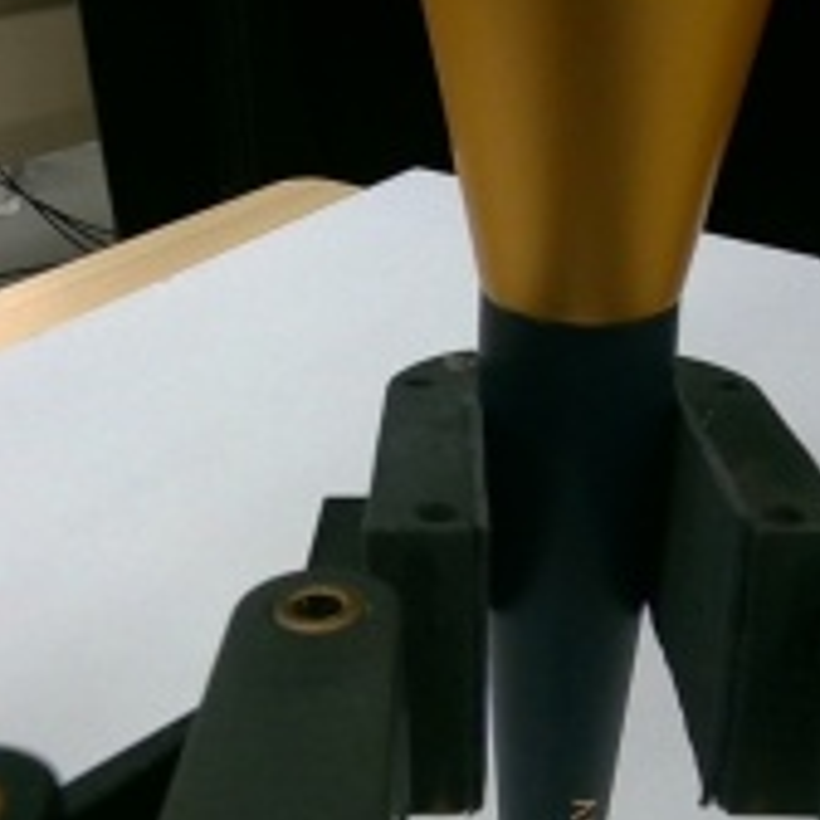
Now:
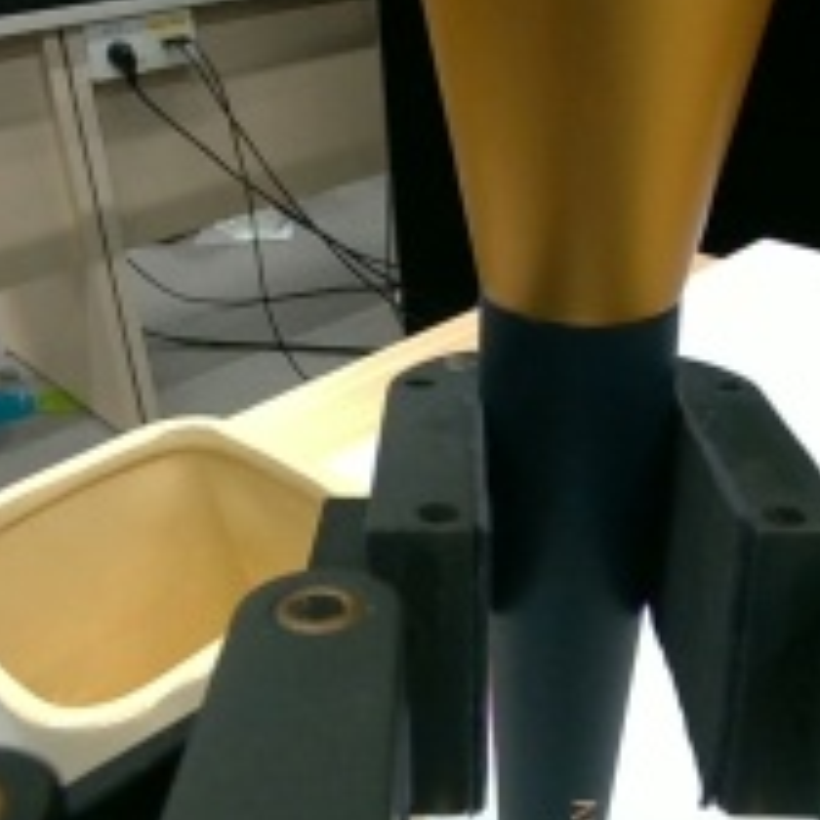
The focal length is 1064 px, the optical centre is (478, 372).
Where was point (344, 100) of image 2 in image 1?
[49, 60]
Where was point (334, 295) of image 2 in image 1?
hidden
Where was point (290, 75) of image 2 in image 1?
out of view
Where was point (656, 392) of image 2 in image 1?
on the gripper
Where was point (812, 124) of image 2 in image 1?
hidden
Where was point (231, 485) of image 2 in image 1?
out of view
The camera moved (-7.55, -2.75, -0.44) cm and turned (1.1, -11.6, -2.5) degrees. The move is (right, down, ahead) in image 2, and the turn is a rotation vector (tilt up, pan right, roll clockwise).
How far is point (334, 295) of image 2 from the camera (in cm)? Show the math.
In image 1: hidden, so can't triangulate
Estimated depth ≈ 224.6 cm
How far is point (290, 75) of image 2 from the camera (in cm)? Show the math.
In image 1: out of view, so can't triangulate
Estimated depth ≈ 175.7 cm
